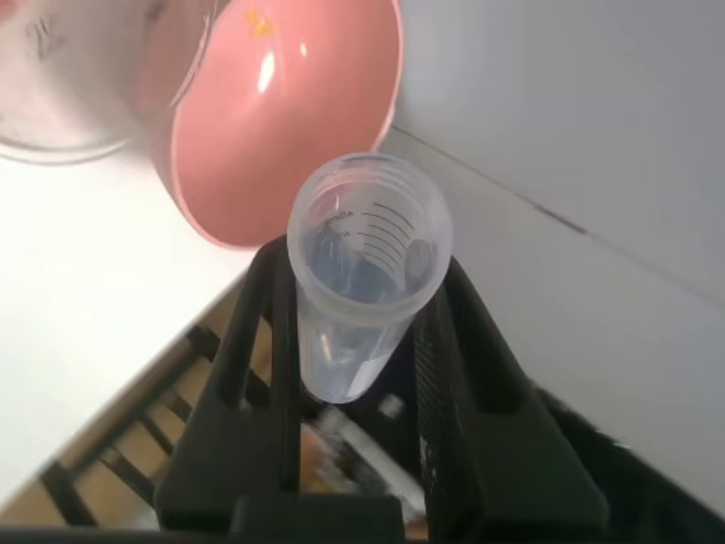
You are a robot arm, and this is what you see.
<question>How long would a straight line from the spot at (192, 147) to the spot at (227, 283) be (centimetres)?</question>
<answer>15</answer>
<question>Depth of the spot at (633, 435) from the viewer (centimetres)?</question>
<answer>51</answer>
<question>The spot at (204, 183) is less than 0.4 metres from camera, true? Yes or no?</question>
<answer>yes</answer>
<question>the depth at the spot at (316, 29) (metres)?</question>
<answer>0.27</answer>
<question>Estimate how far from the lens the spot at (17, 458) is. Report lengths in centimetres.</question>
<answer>32</answer>
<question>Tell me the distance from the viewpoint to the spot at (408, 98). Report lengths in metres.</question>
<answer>0.43</answer>
